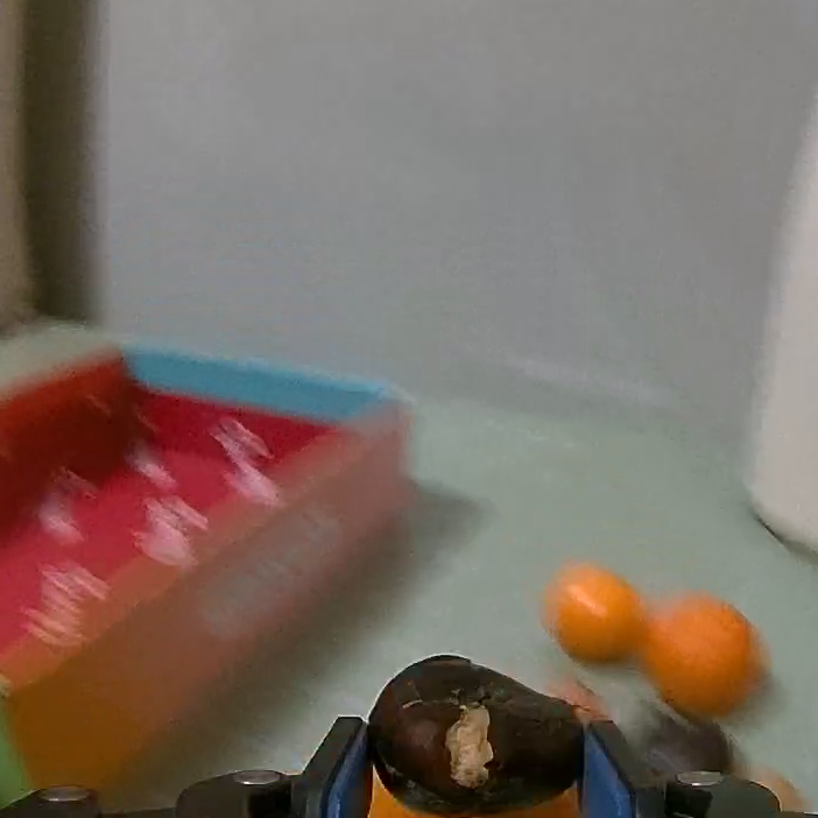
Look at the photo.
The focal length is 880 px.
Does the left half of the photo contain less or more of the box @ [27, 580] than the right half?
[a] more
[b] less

a

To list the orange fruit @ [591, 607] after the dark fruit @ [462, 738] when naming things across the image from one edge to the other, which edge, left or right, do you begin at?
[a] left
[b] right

a

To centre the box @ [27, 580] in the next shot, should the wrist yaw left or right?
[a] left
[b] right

a

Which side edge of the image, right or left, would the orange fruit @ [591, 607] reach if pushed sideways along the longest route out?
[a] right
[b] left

b

